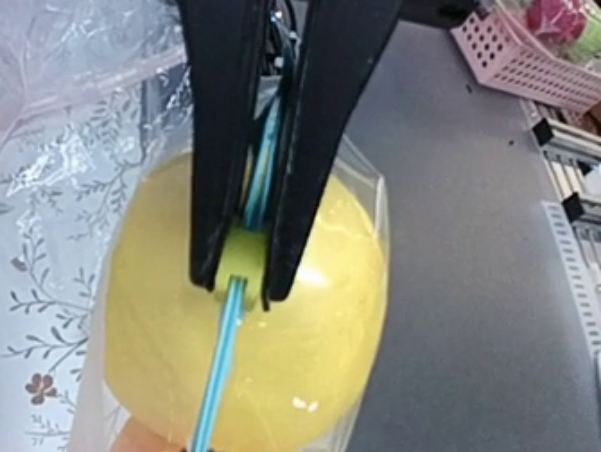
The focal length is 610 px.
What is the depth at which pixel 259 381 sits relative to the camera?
12.1 centimetres

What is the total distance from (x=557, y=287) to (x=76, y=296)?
48.1cm

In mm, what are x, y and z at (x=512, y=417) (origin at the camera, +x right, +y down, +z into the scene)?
(185, 164, 494)

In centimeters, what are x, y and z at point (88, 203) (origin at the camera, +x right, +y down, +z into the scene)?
(-14.2, -1.4, 39.4)

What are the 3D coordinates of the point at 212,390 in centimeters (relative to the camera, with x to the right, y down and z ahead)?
(-1.4, 2.7, 9.8)

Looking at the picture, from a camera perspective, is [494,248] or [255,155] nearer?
[255,155]

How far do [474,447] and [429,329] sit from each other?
104mm

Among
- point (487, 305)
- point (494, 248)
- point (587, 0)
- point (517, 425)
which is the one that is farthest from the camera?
point (587, 0)

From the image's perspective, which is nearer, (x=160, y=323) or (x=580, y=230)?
(x=160, y=323)

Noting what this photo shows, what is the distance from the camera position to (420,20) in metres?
0.146

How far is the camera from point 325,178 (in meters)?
0.100

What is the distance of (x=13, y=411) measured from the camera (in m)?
0.307

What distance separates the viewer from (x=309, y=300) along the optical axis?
0.402 ft

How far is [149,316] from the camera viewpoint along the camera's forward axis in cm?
12.5

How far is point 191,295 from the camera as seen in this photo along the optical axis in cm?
12.2

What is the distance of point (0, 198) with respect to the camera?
362 mm

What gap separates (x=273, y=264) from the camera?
0.341 feet

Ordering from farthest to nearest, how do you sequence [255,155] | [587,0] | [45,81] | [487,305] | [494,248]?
[587,0] → [494,248] → [487,305] → [45,81] → [255,155]

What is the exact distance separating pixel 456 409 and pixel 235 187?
41.9 cm

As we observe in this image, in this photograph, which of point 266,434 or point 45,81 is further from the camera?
point 45,81

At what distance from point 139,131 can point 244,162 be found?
0.364 metres

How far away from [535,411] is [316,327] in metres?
0.466

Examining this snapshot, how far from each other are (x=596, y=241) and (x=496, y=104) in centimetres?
21.0
